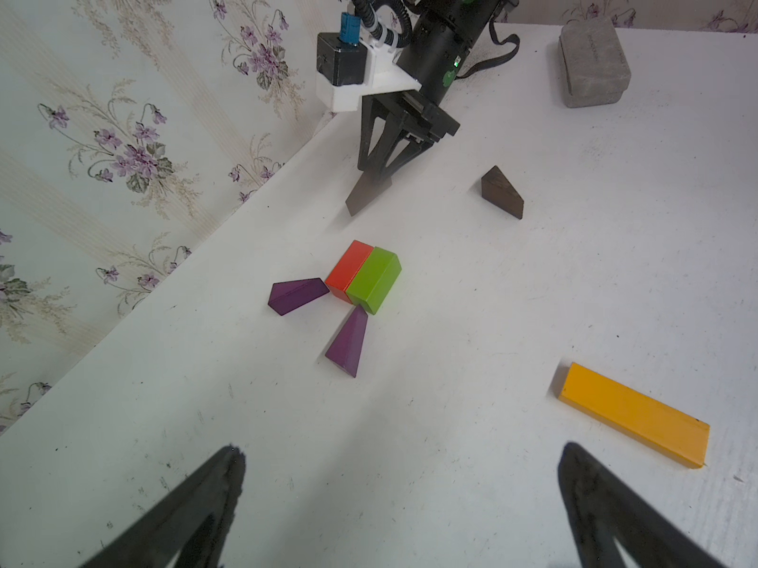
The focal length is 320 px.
gripper advance to level with the red block at (356, 253) - 26.8 centimetres
lateral move to align with the red block at (356, 253) - left by 4.8 centimetres
the orange bar at (672, 432) forward distance from tips along the gripper's pointing direction - 9.2 centimetres
TCP lateral offset to the orange bar at (672, 432) - right by 19.1 centimetres
